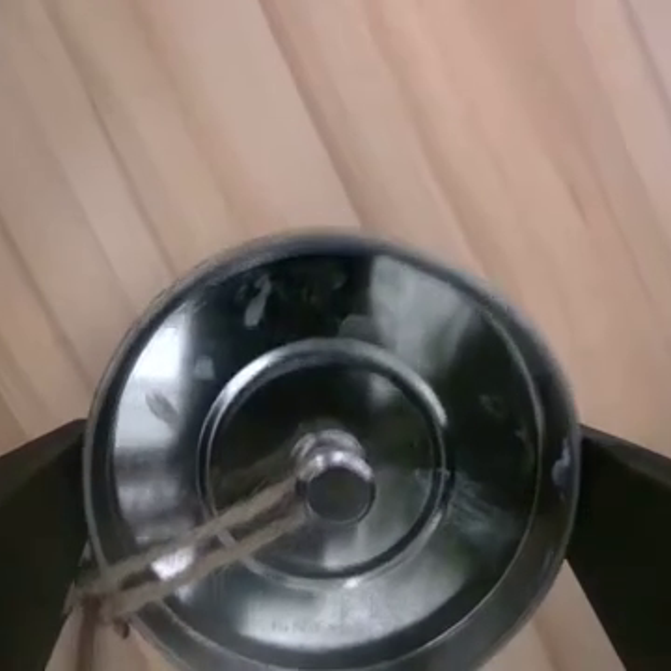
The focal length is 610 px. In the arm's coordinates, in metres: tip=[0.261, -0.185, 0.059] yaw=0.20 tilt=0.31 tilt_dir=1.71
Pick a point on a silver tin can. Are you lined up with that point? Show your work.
Silver tin can: at (325, 474)
Spot straight below the gripper: (323, 445)
Gap right in the image ≈ -0.001 m
Gap up in the image ≈ -0.001 m
Image right, in the arm's axes = (cos(yaw), sin(yaw)) = (cos(0.20), sin(0.20)) = (0.980, 0.199)
Image up, in the arm's axes = (-sin(yaw), cos(yaw)) = (-0.199, 0.980)
Move = gap right × image right + gap up × image up = -0.001 × (0.980, 0.199) + (-0.001) × (-0.199, 0.980) = (-0.001, -0.001) m
Goal = tip + move = (0.261, -0.185) + (-0.001, -0.001) = (0.260, -0.186) m
Length of the move = √((-0.001)² + (-0.001)²) = 0.001 m
Lined up (within 0.02 m)? 0.001 < 0.02, so yes
